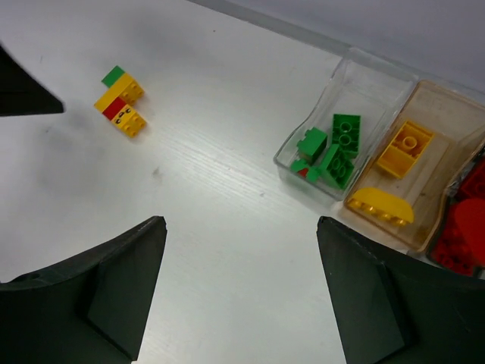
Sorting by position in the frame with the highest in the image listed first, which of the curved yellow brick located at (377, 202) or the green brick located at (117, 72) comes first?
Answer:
The green brick.
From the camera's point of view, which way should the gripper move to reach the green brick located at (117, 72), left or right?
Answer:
Left.
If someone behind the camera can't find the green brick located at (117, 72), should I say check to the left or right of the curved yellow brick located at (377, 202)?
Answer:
Left.
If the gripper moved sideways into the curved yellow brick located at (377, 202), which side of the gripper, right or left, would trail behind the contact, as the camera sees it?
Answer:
Left.
